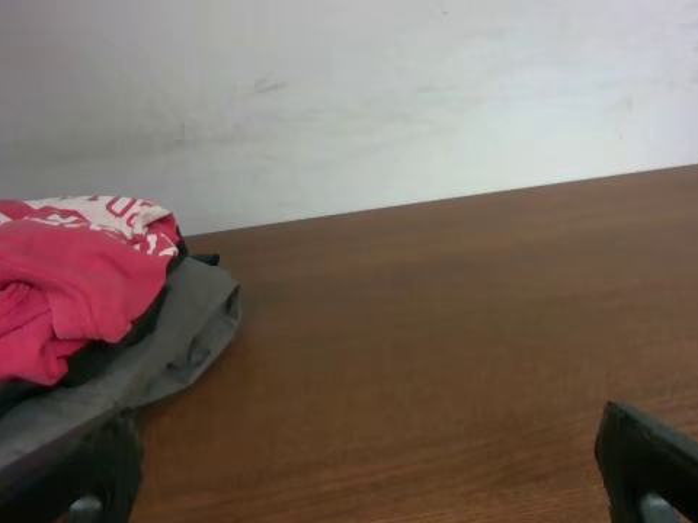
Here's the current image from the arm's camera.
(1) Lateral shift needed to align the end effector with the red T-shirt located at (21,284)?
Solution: Around 21.8 cm to the left.
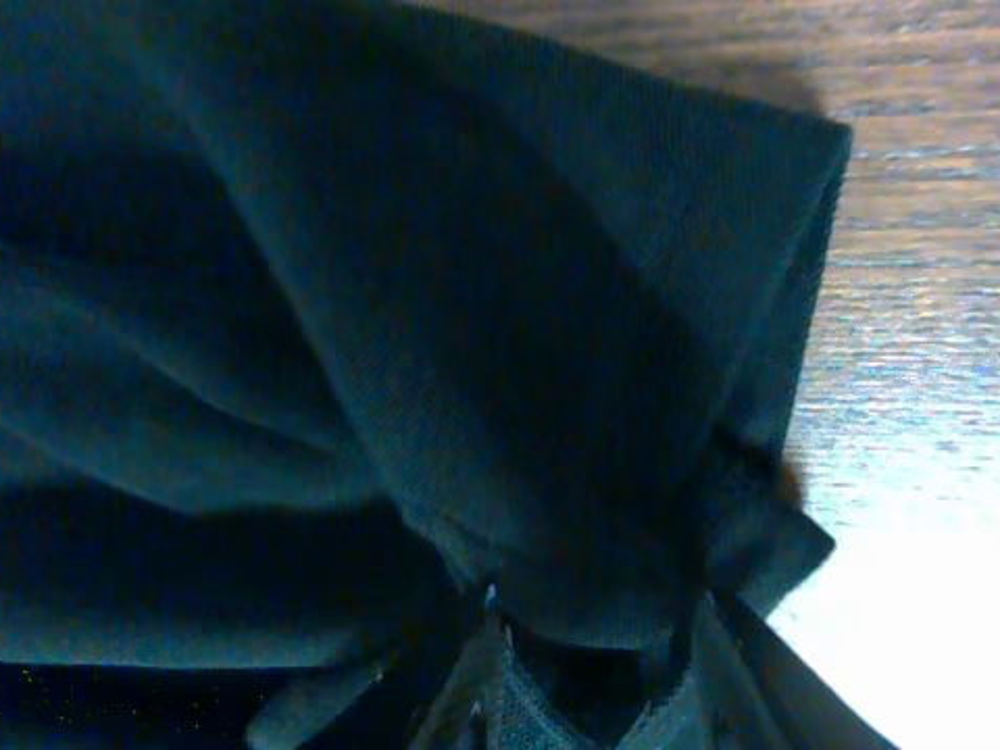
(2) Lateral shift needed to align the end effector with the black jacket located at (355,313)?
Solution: Around 3.6 cm to the left.
